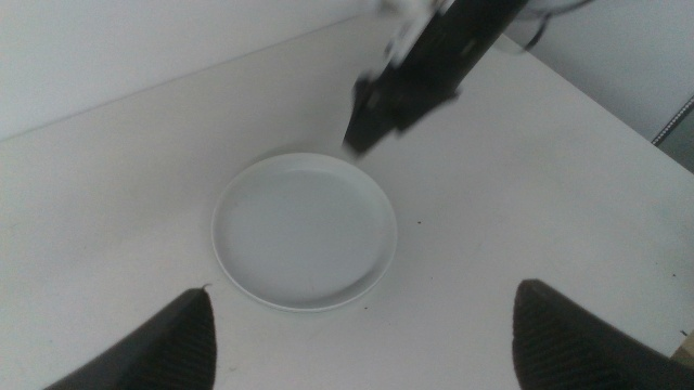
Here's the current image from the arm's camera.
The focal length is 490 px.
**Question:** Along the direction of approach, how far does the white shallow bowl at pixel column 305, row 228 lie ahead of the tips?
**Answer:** About 39.5 cm

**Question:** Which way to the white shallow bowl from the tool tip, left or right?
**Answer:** Left

